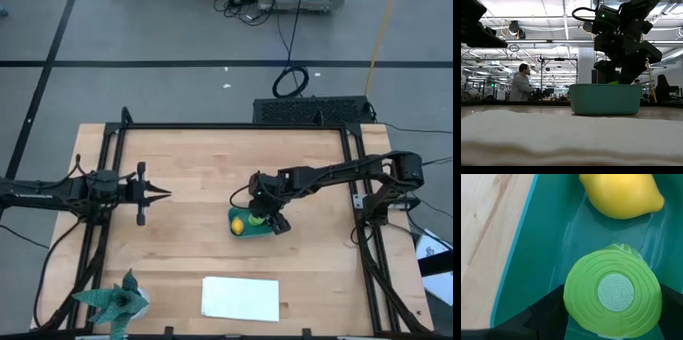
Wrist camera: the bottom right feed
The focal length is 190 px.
pixel (468, 205)–the yellow lemon at (621, 186) distance:
13.4 cm
distance between pixel (674, 284) and pixel (623, 321):
5.8 cm
3D distance between pixel (590, 275) and pixel (587, 177):
7.0 cm
the yellow lemon at (621, 186) depth estimate:
11.6 cm
front-most of pixel (623, 321), pixel (533, 217):
Pixel (623, 321)
depth excess of pixel (674, 284) over pixel (593, 309):
3.3 cm
pixel (590, 275) z-depth:
8.9 cm
